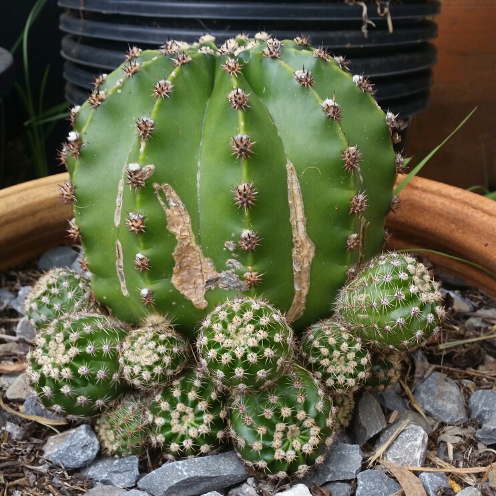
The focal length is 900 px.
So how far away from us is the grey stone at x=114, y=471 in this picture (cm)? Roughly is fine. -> 37 centimeters.
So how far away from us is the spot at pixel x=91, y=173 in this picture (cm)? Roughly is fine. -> 38 centimeters.
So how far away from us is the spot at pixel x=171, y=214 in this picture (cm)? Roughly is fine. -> 36 centimeters.
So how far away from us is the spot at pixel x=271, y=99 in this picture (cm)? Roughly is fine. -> 37 centimeters.
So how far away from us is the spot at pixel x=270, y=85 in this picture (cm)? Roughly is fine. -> 37 centimeters.
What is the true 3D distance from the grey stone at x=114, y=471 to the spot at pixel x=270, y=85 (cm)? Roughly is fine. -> 17 centimeters.
